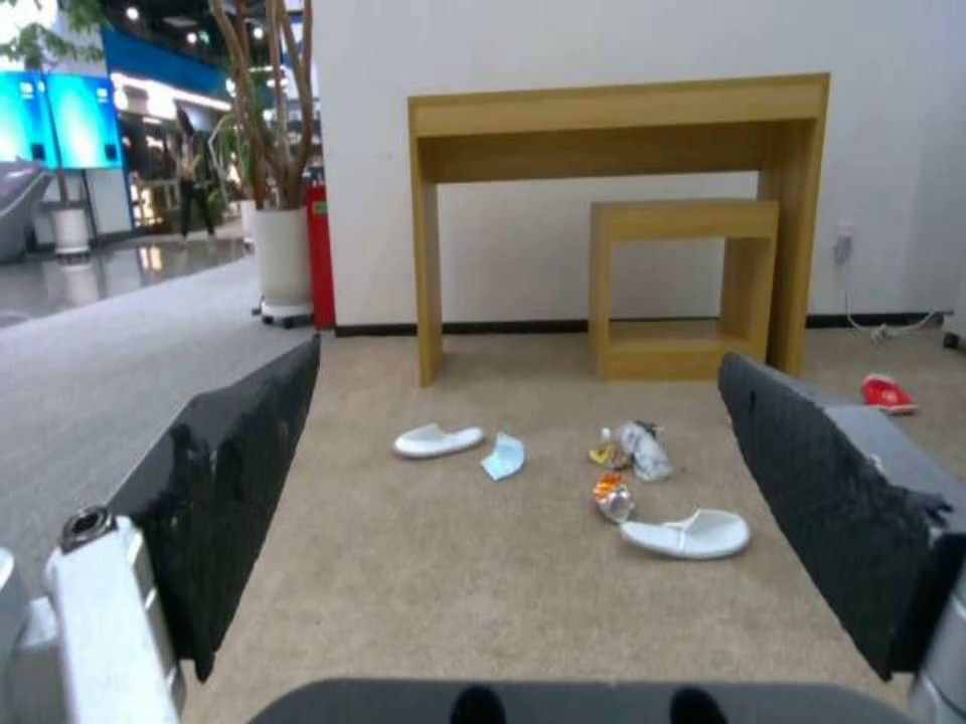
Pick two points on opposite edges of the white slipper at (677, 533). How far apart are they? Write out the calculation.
Real size ≈ 23.9 cm
Edges: (621, 533), (749, 533)
Size in pixels = 749 − 621 = 128 px
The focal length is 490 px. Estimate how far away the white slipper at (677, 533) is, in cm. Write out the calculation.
Depth = focal length × real size ÷ size in pixels = 490 × 23.9 ÷ 128 = 91.5 cm
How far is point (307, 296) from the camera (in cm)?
261.5
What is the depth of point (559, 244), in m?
2.252
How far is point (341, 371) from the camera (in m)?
1.965
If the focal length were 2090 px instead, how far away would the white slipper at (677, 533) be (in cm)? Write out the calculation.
Depth = focal length × real size ÷ size in pixels = 2090 × 23.9 ÷ 128 = 390.2 cm
